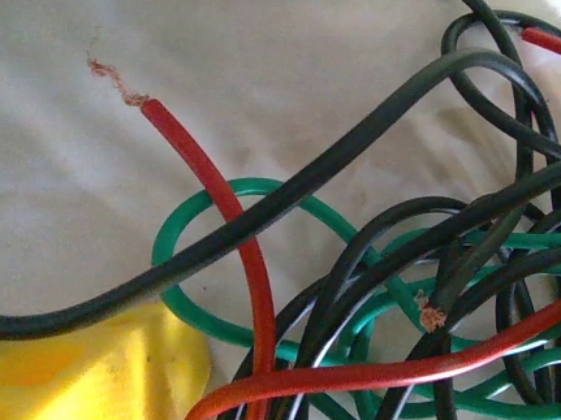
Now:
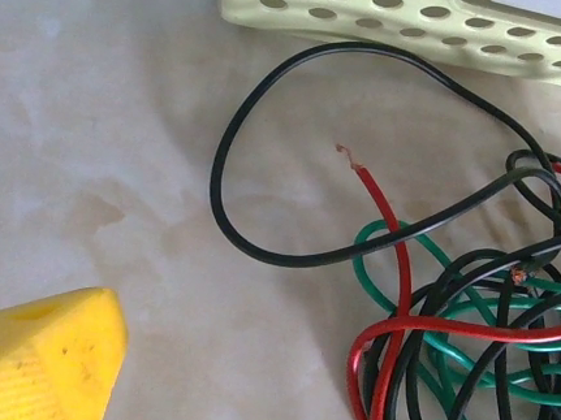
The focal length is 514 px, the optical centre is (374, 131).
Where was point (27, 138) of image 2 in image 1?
out of view
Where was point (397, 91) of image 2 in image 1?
out of view
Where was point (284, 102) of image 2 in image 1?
[1, 9]
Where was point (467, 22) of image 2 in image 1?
out of view
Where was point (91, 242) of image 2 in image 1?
out of view
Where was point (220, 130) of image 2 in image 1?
out of view
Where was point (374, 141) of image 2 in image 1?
[198, 50]
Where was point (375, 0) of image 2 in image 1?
out of view
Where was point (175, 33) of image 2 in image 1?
out of view
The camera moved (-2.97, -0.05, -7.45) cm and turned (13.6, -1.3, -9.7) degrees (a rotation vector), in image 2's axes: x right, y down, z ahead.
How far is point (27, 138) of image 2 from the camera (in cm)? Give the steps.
Match in image 1: out of view, so can't triangulate
Depth ≈ 13.9 cm
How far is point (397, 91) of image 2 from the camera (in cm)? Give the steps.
Match in image 1: out of view, so can't triangulate
Depth ≈ 18.1 cm
